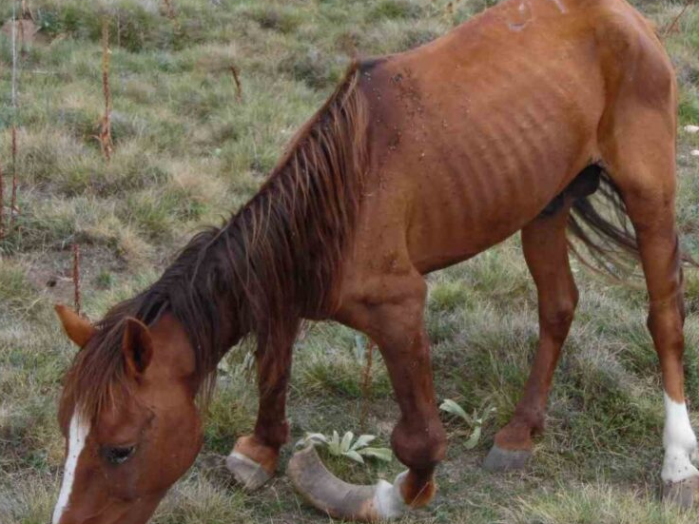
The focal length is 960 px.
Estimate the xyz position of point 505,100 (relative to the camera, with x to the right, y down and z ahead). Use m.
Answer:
(0.54, -0.56, 3.32)

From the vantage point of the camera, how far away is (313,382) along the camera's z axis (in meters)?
4.17

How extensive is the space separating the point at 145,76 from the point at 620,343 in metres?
4.58

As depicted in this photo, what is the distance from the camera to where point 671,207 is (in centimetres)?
363

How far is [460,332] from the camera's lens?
173 inches

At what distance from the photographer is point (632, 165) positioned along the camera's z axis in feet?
11.5

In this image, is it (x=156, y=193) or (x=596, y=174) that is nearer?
(x=596, y=174)

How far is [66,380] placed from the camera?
2.58 meters

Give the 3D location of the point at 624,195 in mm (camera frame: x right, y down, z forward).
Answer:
(1042, -252, 3600)

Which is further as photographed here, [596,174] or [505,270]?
[505,270]

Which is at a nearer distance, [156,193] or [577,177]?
[577,177]

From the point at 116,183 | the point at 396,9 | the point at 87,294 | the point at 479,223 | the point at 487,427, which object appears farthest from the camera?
the point at 396,9

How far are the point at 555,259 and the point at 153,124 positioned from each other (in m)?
3.49

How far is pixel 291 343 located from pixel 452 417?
121 centimetres

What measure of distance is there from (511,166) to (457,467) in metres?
1.23

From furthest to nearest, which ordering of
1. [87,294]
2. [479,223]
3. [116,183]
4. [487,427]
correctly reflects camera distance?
[116,183] → [87,294] → [487,427] → [479,223]

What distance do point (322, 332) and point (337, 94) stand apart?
5.40 feet

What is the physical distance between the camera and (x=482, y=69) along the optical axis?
131 inches

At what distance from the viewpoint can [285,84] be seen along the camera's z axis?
7.44 metres

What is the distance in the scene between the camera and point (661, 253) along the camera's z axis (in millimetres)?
3669

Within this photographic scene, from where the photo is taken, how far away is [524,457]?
3.71 m

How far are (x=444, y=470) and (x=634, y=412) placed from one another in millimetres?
856

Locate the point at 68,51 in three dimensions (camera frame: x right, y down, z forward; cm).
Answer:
(-224, -168, 772)
